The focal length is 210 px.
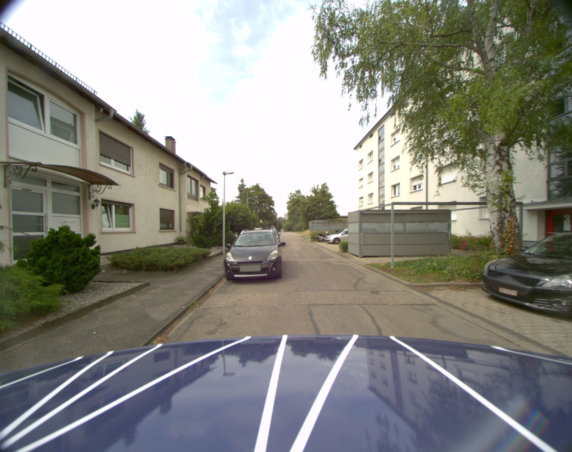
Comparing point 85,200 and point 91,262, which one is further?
point 85,200

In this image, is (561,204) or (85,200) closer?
(85,200)

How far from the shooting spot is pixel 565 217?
9051mm

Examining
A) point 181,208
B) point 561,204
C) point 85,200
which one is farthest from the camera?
point 181,208

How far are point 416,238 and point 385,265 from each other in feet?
8.92

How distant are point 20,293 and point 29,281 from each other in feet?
2.70

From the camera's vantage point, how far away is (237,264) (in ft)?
18.2

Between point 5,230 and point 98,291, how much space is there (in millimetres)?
2793

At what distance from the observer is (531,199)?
10000 mm

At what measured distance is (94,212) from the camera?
24.3 ft

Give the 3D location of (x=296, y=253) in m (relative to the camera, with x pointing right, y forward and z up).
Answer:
(0.72, 13.42, -1.77)

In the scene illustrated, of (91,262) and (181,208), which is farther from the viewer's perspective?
(181,208)

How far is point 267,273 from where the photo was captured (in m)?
5.48

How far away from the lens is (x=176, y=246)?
14.4m

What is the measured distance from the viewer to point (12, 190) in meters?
5.30

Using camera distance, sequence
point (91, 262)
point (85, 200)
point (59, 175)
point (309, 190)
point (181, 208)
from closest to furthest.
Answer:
point (91, 262)
point (59, 175)
point (85, 200)
point (181, 208)
point (309, 190)

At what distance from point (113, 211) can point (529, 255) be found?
16130mm

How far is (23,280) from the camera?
3.39 metres

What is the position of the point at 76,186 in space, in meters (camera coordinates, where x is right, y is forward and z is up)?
(-6.88, 6.91, 1.29)

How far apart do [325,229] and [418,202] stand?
1042 centimetres

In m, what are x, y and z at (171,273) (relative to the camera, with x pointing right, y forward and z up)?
(-3.48, 6.35, -1.46)

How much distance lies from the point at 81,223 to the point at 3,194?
7.08ft

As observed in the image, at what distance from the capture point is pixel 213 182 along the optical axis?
815 inches
